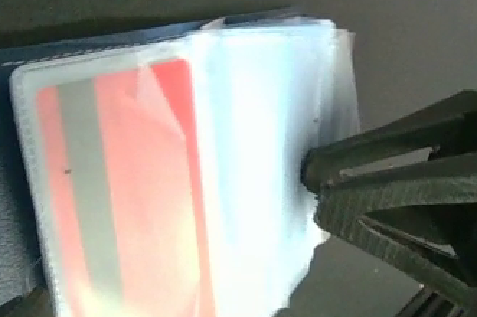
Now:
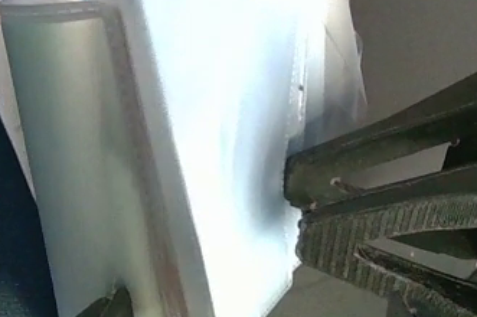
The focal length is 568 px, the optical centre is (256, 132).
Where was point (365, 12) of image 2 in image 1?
[350, 69]
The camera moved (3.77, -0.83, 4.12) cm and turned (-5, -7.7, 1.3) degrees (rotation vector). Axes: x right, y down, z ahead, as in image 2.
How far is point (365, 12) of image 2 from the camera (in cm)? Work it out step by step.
In image 1: (350, 69)
Lens distortion: small
With the camera's turn undone = (350, 69) rotated by (5, 7.7, -1.3) degrees = (431, 12)
Shift in x = 431 - 365 = 66 px
Pixels from centre = 431 - 256 = 175 px
Depth = (focal length · move right - pixels from centre · move ahead) / shift = (568 · 3.77 - 175 · 4.12) / 66 = (2141.36 - 721) / 66 = 1420.36 / 66 = 21.5 cm
